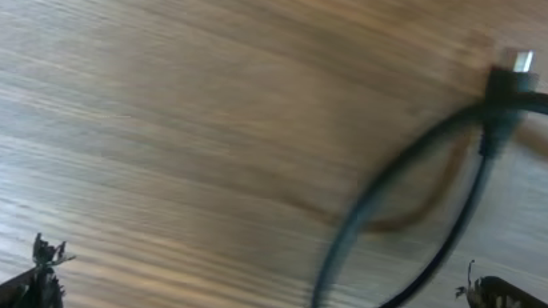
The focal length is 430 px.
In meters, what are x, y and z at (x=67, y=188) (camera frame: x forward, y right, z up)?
(0.192, -0.092, -0.015)

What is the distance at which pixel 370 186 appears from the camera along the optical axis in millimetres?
213

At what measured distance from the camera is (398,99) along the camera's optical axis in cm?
19.9

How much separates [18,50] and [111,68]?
3.6cm

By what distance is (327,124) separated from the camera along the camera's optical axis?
199 mm

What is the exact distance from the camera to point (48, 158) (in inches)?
7.34

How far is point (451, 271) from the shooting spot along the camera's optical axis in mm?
238

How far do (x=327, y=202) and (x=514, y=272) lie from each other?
0.122m

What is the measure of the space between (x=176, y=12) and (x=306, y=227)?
117 millimetres

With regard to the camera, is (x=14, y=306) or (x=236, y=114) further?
(x=236, y=114)

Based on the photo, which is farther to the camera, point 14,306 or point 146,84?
point 146,84

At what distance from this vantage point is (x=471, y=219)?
0.748 feet

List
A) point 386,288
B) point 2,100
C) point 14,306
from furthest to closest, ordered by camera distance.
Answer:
1. point 386,288
2. point 2,100
3. point 14,306

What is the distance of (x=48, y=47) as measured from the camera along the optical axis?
17.1cm

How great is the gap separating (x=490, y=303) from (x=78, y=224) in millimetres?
173

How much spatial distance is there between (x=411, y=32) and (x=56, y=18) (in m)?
0.148

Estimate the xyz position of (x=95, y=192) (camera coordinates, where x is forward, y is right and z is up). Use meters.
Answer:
(0.195, -0.081, -0.017)

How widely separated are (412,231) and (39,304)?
0.599ft

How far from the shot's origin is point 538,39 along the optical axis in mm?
199

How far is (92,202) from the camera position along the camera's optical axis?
0.643ft

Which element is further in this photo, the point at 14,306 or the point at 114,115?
the point at 114,115

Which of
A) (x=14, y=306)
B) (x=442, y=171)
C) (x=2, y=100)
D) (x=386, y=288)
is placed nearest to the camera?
(x=14, y=306)

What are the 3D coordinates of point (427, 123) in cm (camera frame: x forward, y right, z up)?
(20.6, 7.3, 1.5)
